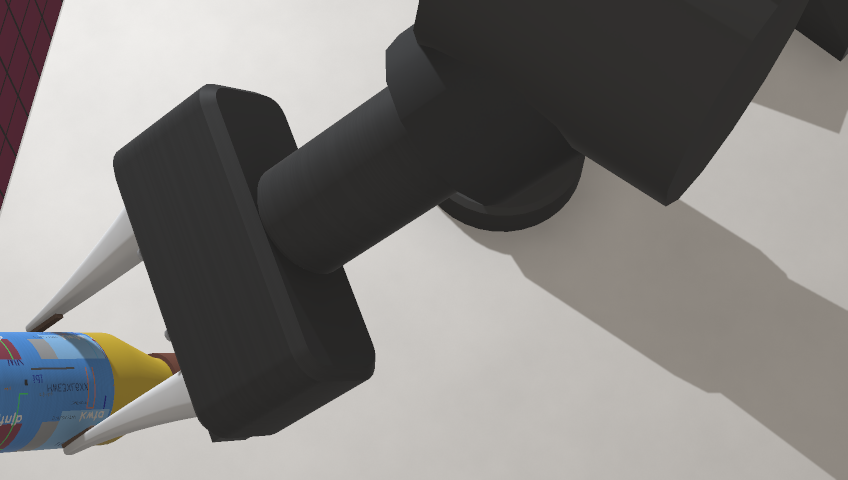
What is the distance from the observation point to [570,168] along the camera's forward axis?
1067 mm

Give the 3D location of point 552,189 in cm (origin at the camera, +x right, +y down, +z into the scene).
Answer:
(8.7, -3.4, 106.1)

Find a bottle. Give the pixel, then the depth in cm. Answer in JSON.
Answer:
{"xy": [69, 384], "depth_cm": 62.5}

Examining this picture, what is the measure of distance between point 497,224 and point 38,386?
506 mm

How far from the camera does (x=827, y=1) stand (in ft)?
3.615

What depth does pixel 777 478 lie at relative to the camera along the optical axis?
1.018 metres

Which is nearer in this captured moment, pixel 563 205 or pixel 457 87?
pixel 457 87

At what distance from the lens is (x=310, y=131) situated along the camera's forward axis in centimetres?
111.6

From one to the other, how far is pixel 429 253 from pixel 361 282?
0.168 feet

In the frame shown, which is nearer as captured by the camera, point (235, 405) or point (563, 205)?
point (235, 405)

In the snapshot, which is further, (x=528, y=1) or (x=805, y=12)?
(x=805, y=12)

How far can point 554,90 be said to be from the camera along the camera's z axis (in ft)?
1.574

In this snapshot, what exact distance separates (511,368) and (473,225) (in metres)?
0.105

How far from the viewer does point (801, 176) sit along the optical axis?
1105 mm

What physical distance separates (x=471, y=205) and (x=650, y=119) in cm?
59.4

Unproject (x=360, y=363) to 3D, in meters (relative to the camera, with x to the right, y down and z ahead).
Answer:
(-0.023, 0.045, 0.565)

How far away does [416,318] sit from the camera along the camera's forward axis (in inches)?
41.74

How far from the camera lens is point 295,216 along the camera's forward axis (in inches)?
21.62
